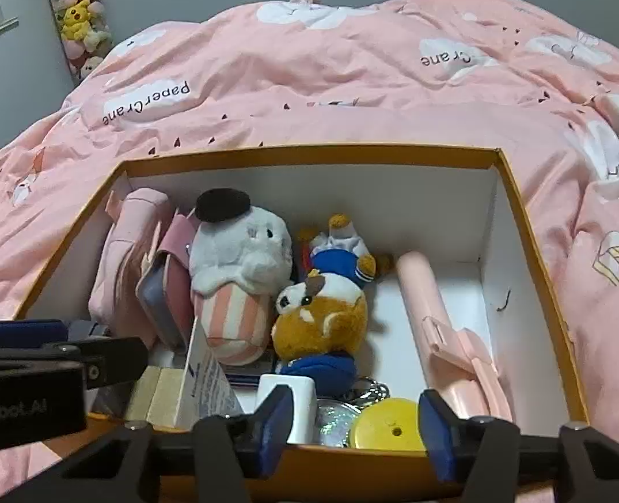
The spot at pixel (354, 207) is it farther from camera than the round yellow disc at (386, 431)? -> Yes.
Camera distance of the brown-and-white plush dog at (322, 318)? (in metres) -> 0.262
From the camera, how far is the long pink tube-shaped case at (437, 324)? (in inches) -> 10.1
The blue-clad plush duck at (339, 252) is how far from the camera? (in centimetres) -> 31.5
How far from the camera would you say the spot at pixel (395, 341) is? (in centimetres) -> 30.4
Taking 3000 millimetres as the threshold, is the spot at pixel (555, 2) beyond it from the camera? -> No.
